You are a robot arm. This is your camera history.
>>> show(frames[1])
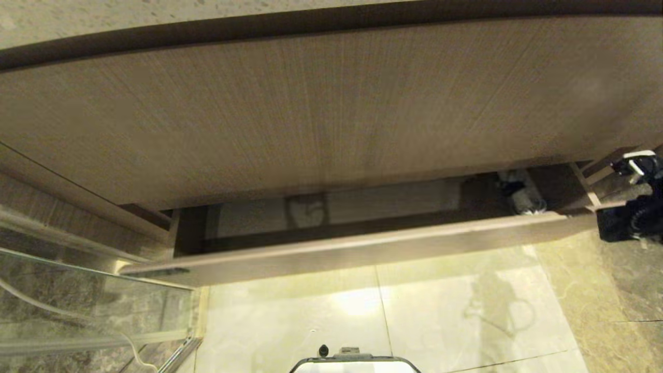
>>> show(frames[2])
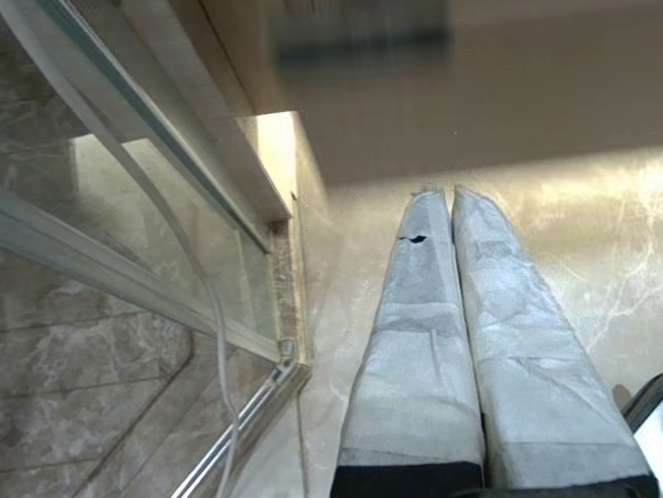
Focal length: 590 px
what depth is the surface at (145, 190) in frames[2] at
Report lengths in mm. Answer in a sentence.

I'd estimate 348 millimetres.

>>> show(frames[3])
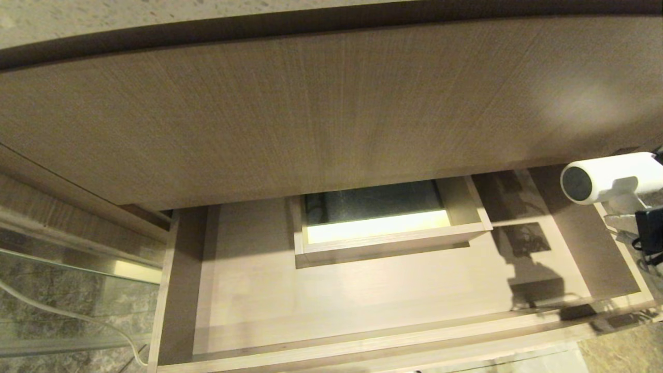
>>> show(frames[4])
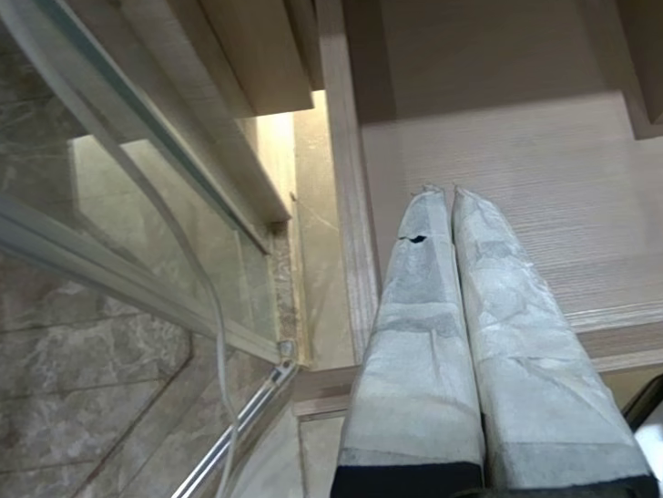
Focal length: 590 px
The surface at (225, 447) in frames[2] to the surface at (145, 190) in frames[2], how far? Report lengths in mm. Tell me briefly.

Roughly 355 millimetres.

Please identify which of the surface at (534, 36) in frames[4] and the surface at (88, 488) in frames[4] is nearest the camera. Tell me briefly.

Closer: the surface at (534, 36) in frames[4]

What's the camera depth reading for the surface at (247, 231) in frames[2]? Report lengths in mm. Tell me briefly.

Looks like 589 millimetres.

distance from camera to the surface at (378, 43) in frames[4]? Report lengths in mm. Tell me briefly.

490 millimetres or so.

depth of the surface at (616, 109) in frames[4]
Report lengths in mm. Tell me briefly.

Close to 451 millimetres.

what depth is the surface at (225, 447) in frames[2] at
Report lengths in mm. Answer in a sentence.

That's 610 millimetres.

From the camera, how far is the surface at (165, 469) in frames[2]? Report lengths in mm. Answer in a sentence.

The camera is 614 millimetres from the surface at (165, 469) in frames[2].

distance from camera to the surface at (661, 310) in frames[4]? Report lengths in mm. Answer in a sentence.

I'd estimate 405 millimetres.

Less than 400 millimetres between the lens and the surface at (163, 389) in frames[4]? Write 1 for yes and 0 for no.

0

